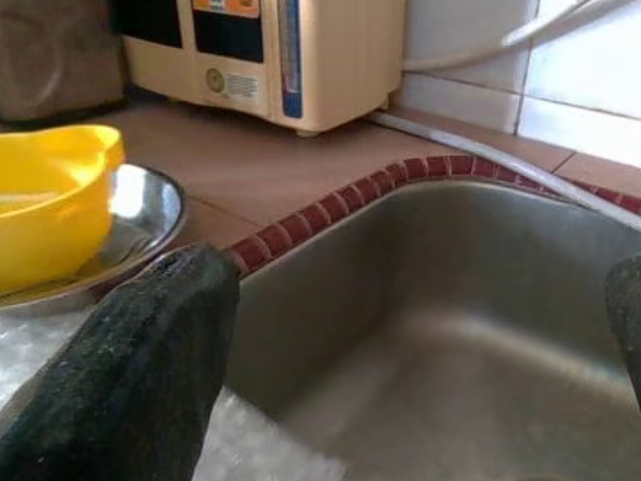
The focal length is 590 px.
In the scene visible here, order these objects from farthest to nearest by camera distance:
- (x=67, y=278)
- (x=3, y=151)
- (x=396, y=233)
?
(x=396, y=233) → (x=3, y=151) → (x=67, y=278)

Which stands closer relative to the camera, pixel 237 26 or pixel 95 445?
pixel 95 445

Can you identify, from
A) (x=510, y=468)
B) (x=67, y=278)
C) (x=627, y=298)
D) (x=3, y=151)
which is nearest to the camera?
(x=627, y=298)

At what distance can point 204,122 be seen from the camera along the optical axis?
1.682 ft

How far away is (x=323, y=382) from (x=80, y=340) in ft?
1.193

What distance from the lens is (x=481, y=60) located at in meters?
0.501

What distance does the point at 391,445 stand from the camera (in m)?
0.407

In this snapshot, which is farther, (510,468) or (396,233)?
(396,233)

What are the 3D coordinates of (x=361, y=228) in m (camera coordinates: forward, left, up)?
(0.414, -0.029, 0.008)

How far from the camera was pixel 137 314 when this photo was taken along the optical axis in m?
0.073

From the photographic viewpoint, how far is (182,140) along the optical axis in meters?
0.479

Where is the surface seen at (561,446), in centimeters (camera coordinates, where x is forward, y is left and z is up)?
(39.8, -17.1, -14.7)

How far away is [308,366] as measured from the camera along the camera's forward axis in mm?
405

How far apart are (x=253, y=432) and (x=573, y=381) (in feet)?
1.091

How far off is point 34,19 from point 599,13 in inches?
16.98

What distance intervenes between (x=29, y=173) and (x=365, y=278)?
22.6 centimetres

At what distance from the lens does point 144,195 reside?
13.59 inches

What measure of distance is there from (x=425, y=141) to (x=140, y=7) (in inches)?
10.19

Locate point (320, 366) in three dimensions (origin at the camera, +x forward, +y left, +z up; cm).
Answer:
(41.7, 0.0, -9.0)

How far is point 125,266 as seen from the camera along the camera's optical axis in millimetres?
274

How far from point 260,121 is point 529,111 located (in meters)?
0.233

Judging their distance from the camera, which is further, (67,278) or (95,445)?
(67,278)

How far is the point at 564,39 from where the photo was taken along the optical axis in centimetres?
45.3
